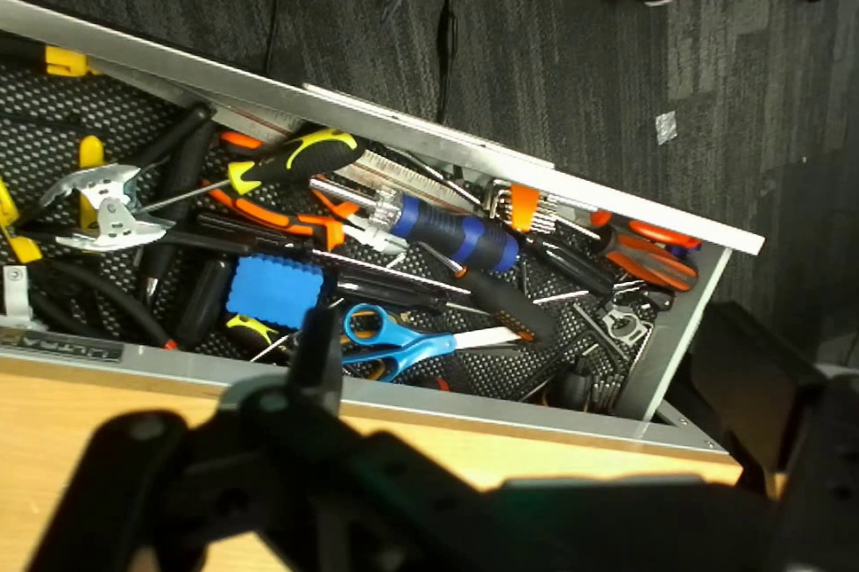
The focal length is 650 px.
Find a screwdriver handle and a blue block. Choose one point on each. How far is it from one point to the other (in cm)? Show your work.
Screwdriver handle: pixel (321, 152), depth: about 40.4 cm
Blue block: pixel (274, 289), depth: about 43.8 cm
Gap across the image: about 9.2 cm
Depth gap = 43.8 - 40.4 = 3.4 cm
Straight-line distance = sqrt(gap across the image^2 + depth gap^2) = sqrt(9.2^2 + 3.4^2) = 9.8 cm
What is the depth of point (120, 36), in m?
0.354
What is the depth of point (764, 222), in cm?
146.2
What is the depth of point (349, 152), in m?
0.411
